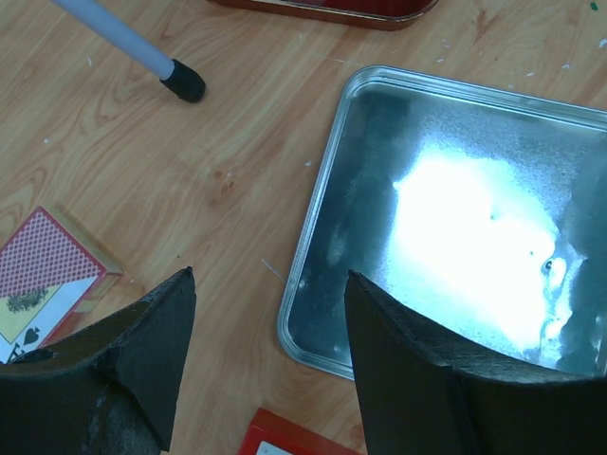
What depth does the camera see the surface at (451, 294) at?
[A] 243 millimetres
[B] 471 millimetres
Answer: [A] 243 millimetres
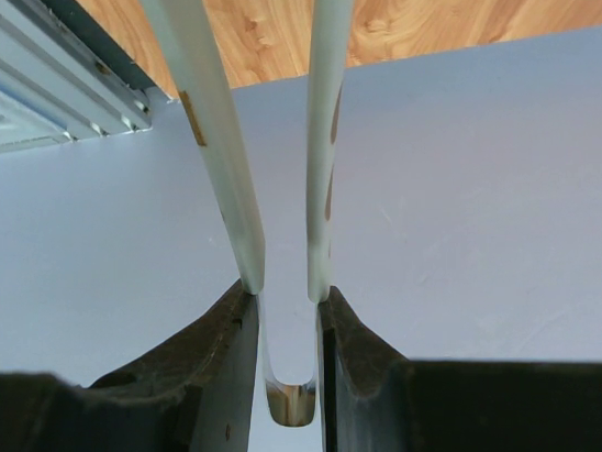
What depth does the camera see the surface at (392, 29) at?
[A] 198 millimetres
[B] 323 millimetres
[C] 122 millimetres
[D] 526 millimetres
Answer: [B] 323 millimetres
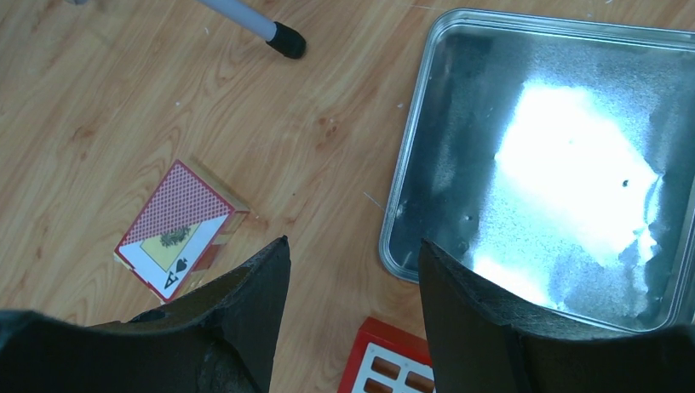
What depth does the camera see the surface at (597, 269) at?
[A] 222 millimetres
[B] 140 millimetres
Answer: [A] 222 millimetres
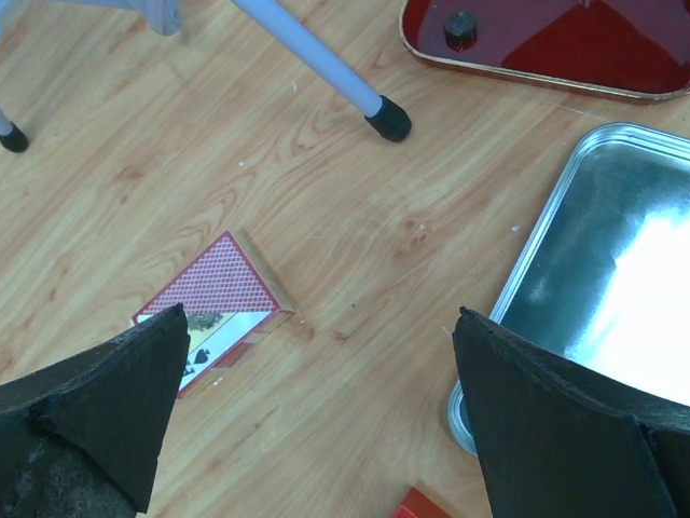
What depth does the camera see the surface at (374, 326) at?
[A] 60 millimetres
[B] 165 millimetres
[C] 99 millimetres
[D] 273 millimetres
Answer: [D] 273 millimetres
